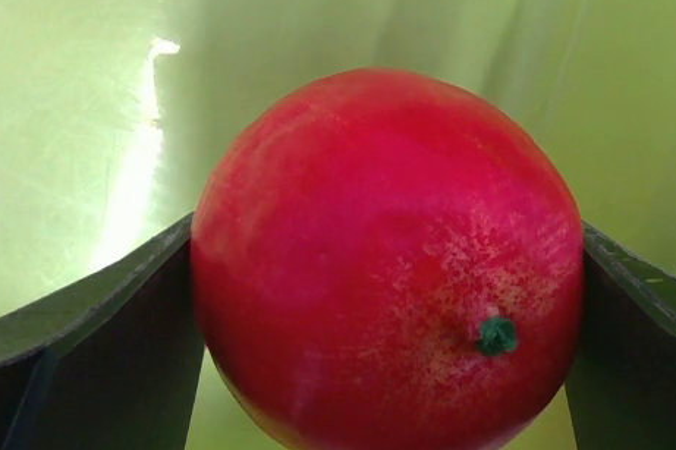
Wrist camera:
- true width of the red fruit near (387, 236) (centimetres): 7
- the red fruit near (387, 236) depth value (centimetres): 10
